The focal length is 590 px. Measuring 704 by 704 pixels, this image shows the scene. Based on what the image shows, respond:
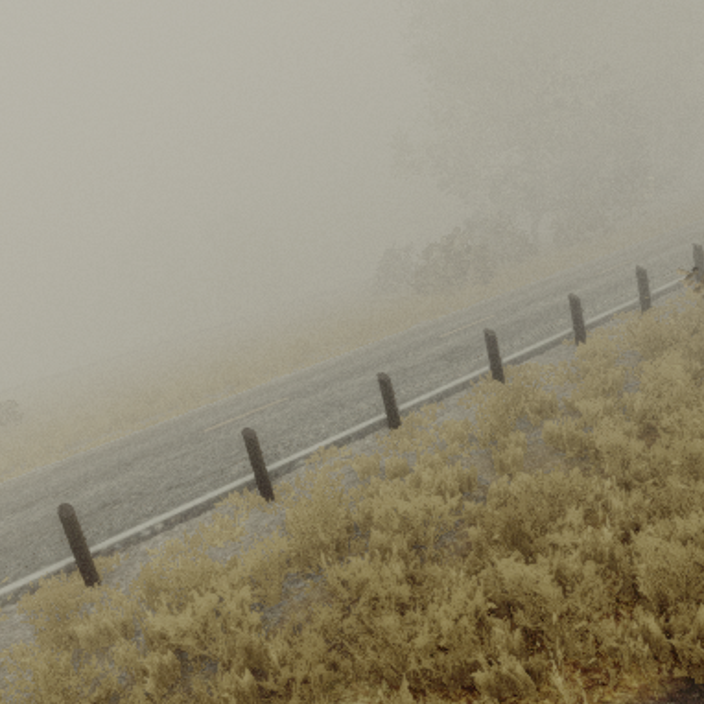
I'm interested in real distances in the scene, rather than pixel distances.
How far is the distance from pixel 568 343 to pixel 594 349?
187 centimetres

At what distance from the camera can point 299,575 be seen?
5704mm

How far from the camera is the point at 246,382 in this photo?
61.5 feet

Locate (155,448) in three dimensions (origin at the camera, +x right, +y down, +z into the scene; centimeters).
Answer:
(-409, 203, 1158)

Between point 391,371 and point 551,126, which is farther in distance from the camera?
point 551,126

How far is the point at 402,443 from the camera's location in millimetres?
9008

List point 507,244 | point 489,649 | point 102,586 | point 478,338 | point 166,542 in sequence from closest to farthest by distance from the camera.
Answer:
point 489,649, point 102,586, point 166,542, point 478,338, point 507,244

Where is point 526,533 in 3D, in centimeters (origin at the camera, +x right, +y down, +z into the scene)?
(149, 163, 533)

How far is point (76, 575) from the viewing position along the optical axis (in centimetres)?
646

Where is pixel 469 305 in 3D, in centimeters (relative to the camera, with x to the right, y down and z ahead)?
(429, -163, 2422)

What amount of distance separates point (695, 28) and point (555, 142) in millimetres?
19169

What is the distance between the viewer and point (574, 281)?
69.3 feet

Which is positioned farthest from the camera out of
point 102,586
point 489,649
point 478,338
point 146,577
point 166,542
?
point 478,338

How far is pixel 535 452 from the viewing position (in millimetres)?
7699

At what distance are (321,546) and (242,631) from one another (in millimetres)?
1464

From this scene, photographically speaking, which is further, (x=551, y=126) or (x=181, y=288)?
(x=181, y=288)

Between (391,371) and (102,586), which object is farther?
(391,371)
